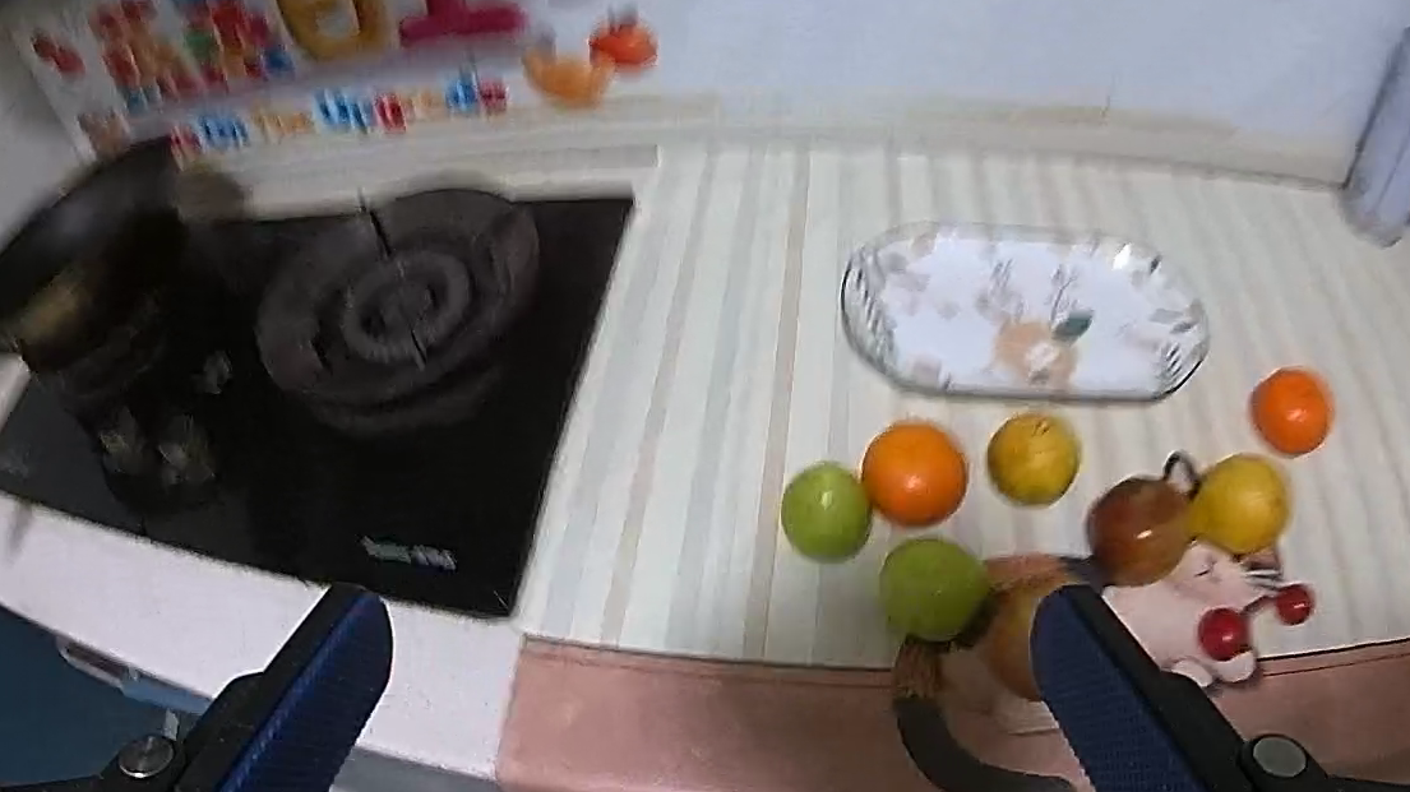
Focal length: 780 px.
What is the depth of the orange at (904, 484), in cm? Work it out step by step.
Real size ≈ 6.0 cm
Edges: (878, 511), (951, 438)
Size in the image = √((951 − 878)² + (511 − 438)²) = 103 px
Distance from the camera = focal length × real size / size in the image = 780 × 6.0 / 103 = 45.4 cm
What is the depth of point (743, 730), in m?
0.394
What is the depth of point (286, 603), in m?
0.469
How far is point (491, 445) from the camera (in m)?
0.535
